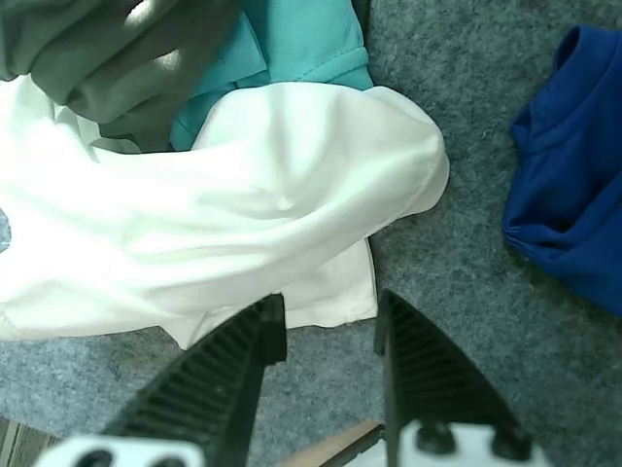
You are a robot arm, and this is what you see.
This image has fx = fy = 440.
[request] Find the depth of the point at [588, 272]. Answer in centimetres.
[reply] About 20.7 cm.
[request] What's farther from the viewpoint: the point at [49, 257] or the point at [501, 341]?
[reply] The point at [501, 341].
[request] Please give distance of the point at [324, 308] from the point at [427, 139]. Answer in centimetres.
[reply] About 10.1 cm.
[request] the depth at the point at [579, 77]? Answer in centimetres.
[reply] About 18.8 cm.
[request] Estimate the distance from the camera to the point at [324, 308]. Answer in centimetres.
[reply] About 23.4 cm.
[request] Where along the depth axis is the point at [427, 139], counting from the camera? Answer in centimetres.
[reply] About 19.3 cm.
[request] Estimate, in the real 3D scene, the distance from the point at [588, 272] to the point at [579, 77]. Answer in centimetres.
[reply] About 8.8 cm.
